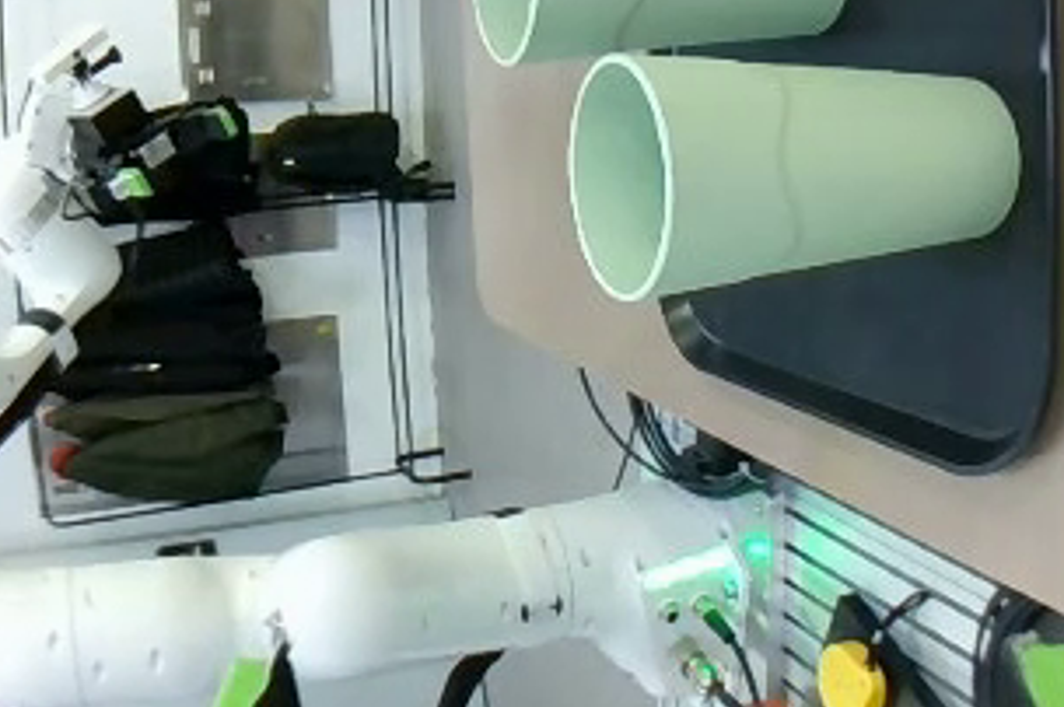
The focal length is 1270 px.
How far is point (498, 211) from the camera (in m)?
1.08
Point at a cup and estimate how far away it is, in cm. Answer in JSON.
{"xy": [719, 173], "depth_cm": 41.0}
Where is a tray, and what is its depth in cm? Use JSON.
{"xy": [918, 348], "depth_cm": 55.4}
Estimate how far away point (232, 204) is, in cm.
374.2
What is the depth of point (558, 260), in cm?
96.3
